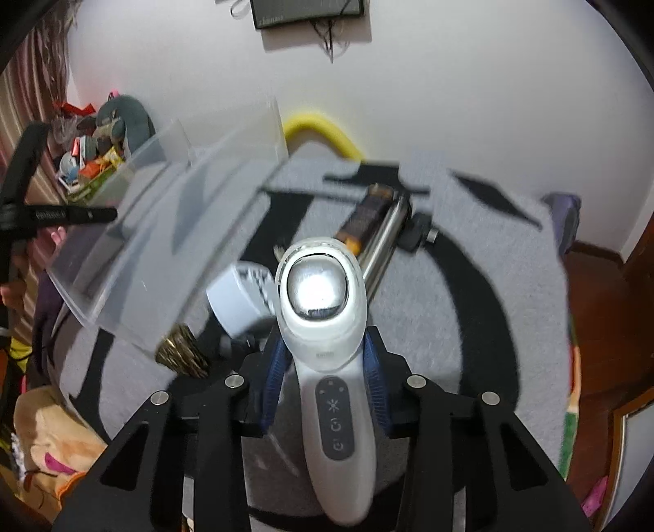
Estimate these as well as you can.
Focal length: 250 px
<question>Is point (326, 154) in front of point (487, 220), as seen from the camera? (Y/N)</question>
<answer>N</answer>
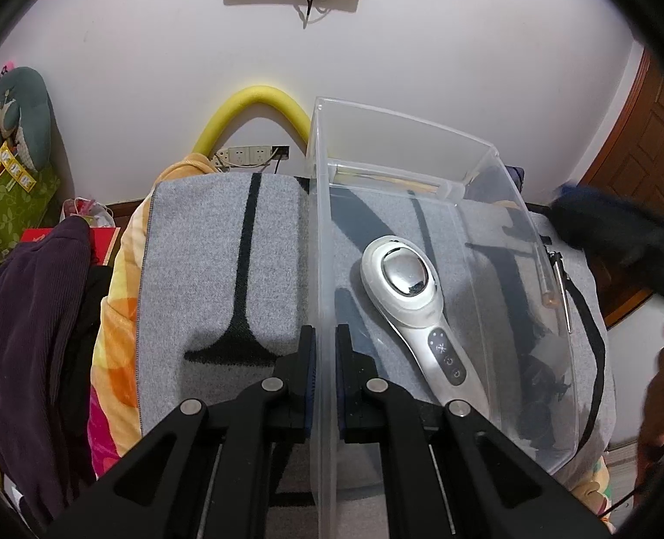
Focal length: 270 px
<question>Is point (348, 351) in front of point (343, 318), as seen from the camera? (Y/N)</question>
<answer>Y</answer>
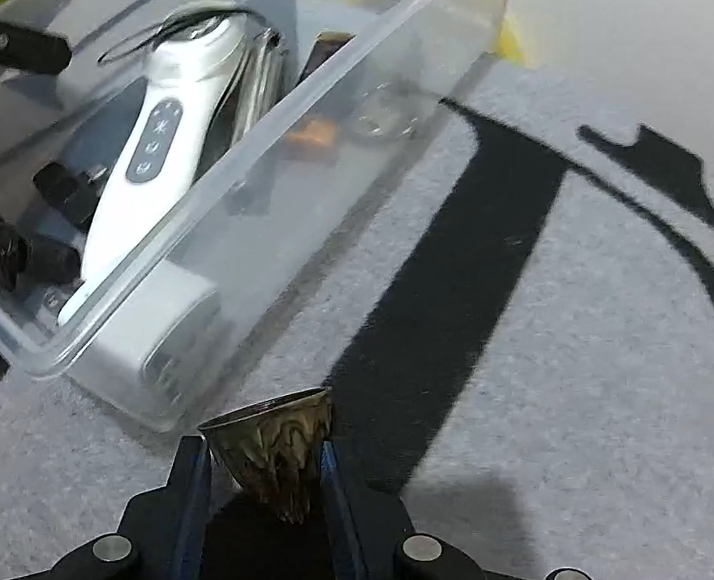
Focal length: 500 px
<question>Is point (77, 387) in front of point (314, 105), as seen from the camera? (Y/N)</question>
<answer>N</answer>
